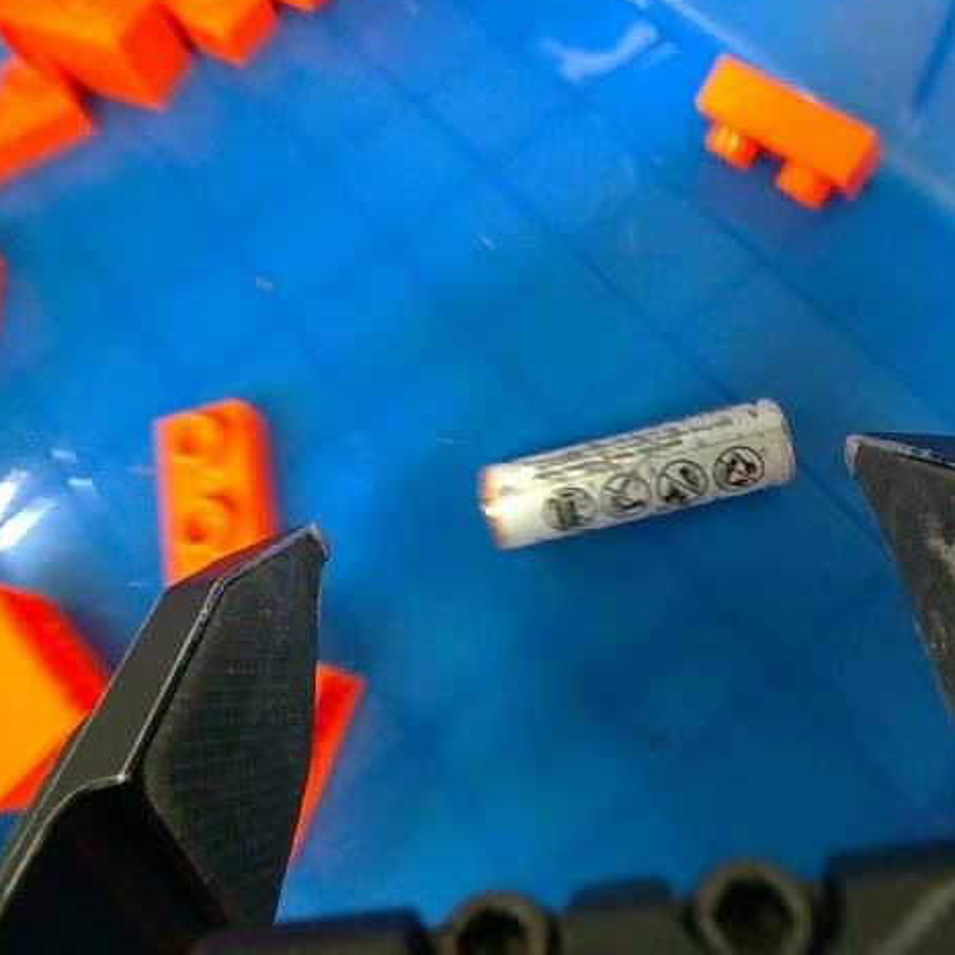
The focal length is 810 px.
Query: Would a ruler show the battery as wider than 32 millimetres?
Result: No.
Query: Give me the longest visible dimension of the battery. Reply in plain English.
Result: It comes to about 51 millimetres.
